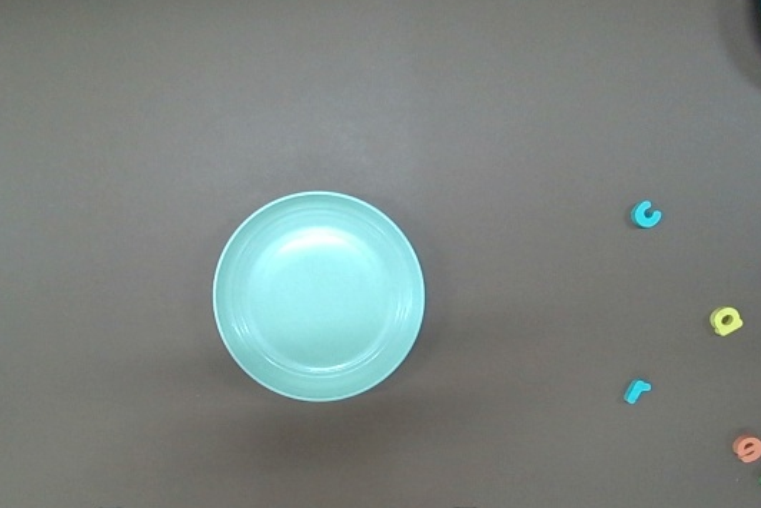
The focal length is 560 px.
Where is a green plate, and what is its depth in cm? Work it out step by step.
Position in the image: (321, 298)
Endpoints: (212, 296), (425, 296)
Size in the image = 425 − 212 = 213 px
True size ≈ 19.9 cm
Distance = focal length × true size ÷ size in the image = 560 × 19.9 ÷ 213 = 52.3 cm
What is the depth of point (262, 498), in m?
0.570
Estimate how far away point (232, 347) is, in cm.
52.6
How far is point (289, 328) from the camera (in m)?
0.538
